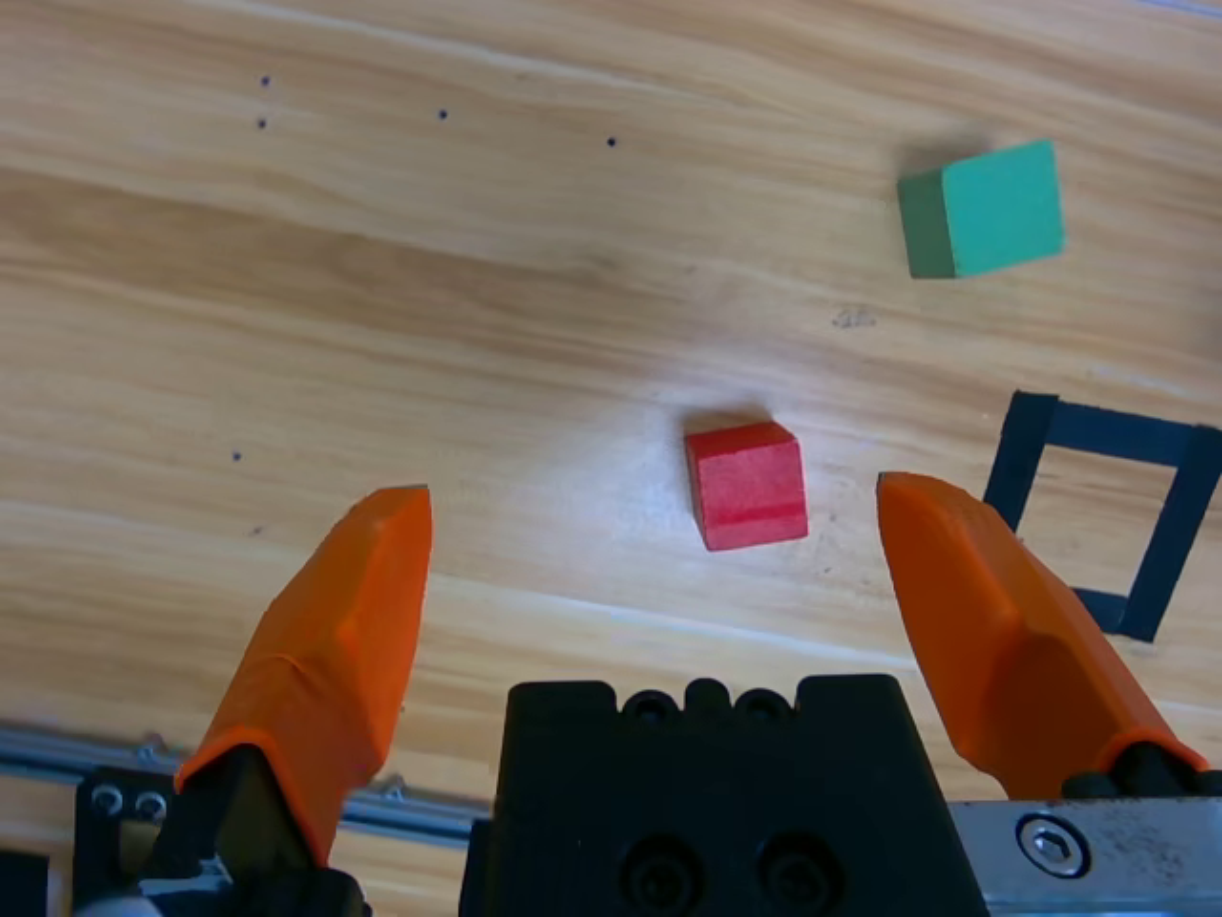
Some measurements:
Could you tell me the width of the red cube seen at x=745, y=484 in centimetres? Just about 4.4 cm.
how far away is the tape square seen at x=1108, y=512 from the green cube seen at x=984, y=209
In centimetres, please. 16.1 cm
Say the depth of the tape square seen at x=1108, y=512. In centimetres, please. The depth is 33.5 cm.
